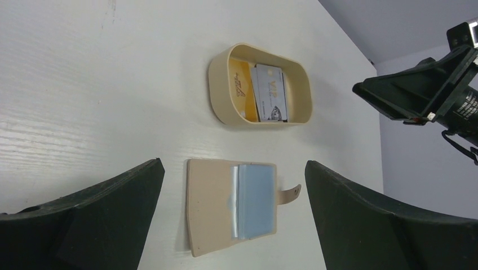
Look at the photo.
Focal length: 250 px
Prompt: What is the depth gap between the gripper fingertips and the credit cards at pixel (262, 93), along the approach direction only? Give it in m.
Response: 0.200 m

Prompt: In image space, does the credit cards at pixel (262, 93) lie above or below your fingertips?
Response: above

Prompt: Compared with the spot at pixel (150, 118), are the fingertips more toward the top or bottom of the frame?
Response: bottom

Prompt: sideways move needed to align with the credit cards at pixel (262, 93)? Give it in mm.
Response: 32 mm right

